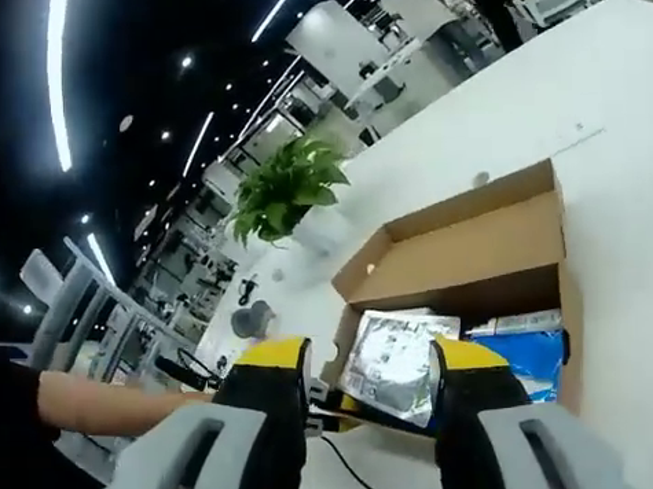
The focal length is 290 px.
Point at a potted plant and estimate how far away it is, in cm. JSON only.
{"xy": [292, 184], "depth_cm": 69.5}
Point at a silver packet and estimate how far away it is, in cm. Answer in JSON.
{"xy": [392, 359], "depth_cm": 29.6}
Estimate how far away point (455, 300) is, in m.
0.29
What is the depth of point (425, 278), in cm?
32.5
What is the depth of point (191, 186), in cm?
518.0
